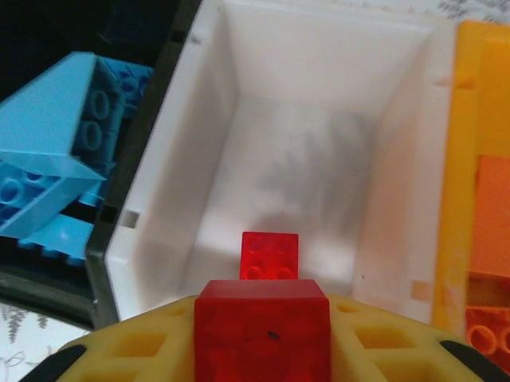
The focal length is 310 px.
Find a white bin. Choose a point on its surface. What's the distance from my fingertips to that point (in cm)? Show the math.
Where the fingertips would meet: at (261, 309), depth: about 9.3 cm
White bin: at (301, 123), depth: about 21.2 cm
Forward = object depth - fingertip depth = 21.2 - 9.3 = 11.9 cm
Right of the fingertips: about 2.9 cm
Down from the fingertips: about -8.1 cm
Total distance = sqrt(forward^2 + right^2 + down^2) = sqrt(11.9^2 + 2.9^2 + (-8.1)^2) = 14.7 cm
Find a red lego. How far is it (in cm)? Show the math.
Location: (263, 330)
Edge pixels: (194, 330), (330, 330)
Span in pixels = 330 - 194 = 136 px
Physical span: about 3.1 cm
Distance = focal length * physical span / span in pixels = 310 * 3.1 / 136 = 7.1 cm
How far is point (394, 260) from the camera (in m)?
0.123
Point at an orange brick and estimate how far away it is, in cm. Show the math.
Location: (491, 228)
Edge pixels: (490, 157), (490, 275)
Span in pixels = 275 - 157 = 118 px
Physical span: about 6.3 cm
Distance = focal length * physical span / span in pixels = 310 * 6.3 / 118 = 16.6 cm
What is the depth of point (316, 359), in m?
0.070
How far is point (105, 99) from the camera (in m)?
0.144
